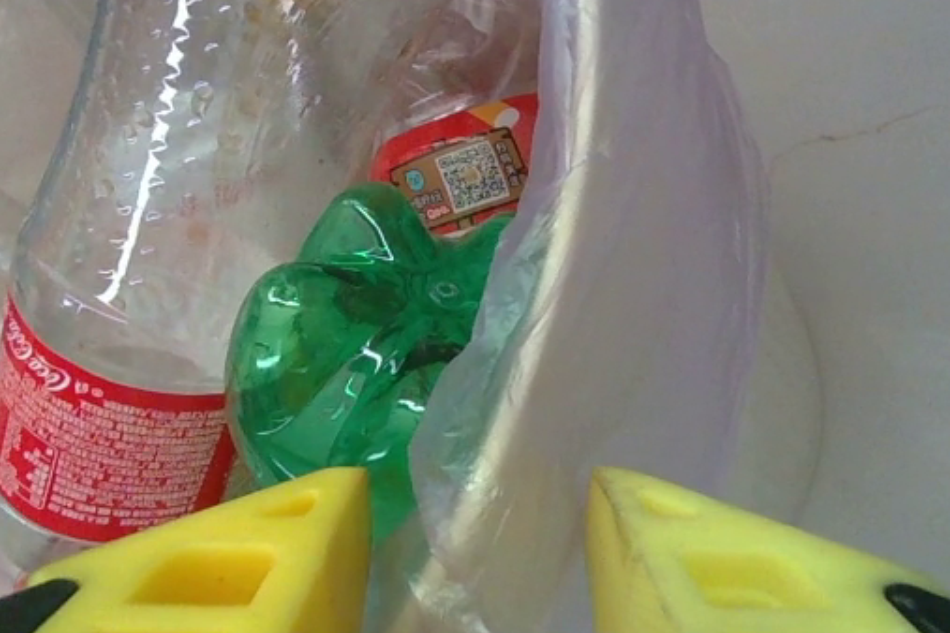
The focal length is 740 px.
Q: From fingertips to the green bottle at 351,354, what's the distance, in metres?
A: 0.030 metres
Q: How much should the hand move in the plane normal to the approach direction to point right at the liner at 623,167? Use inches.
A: right: 0.7 inches, up: 1.5 inches
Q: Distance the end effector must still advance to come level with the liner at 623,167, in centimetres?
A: 2.3 centimetres
